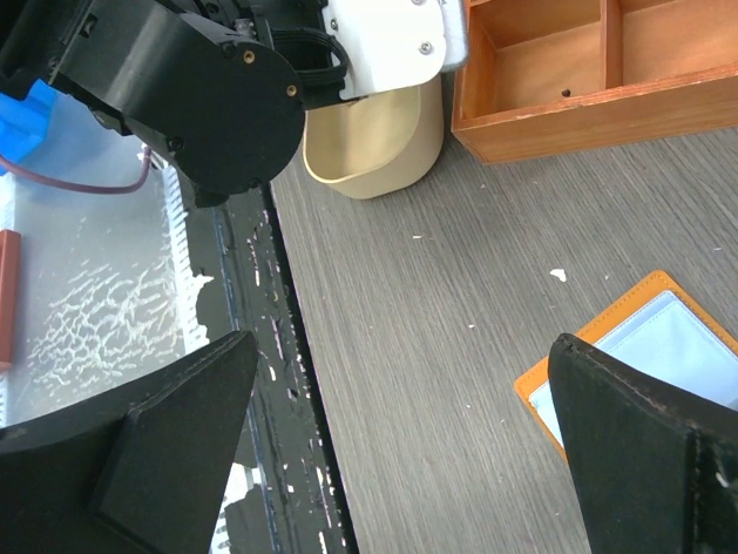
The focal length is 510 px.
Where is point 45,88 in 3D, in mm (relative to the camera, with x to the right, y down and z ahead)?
(-484, -283, 799)

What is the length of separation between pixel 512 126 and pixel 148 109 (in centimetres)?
19.9

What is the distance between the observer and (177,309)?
499 mm

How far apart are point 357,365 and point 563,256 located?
0.526 feet

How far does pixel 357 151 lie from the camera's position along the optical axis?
41.1cm

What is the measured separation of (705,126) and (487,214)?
0.432 feet

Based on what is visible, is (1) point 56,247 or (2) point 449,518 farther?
(1) point 56,247

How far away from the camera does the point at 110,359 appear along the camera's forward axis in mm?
547

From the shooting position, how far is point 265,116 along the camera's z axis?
0.188 meters

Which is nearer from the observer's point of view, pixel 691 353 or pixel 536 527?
pixel 691 353

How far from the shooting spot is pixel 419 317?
1.123ft

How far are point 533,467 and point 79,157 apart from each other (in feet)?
2.333

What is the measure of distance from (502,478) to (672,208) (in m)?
0.178

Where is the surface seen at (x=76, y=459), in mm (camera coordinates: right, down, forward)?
(-41, 26, 74)

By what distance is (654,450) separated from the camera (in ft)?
0.271

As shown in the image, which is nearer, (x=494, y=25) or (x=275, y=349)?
(x=494, y=25)

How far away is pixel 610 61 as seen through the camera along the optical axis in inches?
10.52

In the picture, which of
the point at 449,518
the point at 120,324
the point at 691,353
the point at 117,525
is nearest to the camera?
the point at 117,525

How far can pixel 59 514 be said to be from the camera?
70 mm

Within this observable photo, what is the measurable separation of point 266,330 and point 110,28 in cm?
28.4

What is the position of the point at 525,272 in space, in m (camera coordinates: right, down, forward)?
(0.096, -0.002, 0.305)

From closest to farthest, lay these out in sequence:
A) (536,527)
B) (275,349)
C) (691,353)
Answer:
(691,353) → (536,527) → (275,349)

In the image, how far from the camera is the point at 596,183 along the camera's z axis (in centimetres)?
29.2
